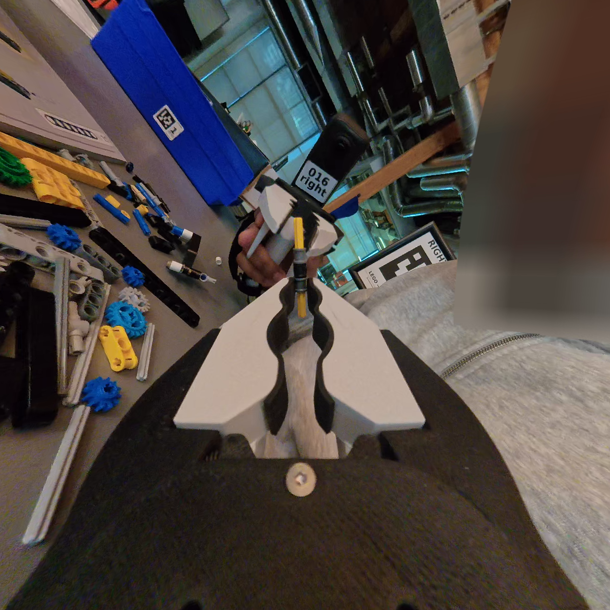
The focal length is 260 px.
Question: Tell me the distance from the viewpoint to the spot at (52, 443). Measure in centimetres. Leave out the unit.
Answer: 8.5

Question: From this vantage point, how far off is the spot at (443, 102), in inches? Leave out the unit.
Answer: 103.6

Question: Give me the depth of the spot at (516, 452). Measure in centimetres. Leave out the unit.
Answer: 16.4

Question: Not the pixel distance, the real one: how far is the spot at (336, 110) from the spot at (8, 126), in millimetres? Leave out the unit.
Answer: 6128

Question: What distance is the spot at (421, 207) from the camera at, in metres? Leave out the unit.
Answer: 3.503

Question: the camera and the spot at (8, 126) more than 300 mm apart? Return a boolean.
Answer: false

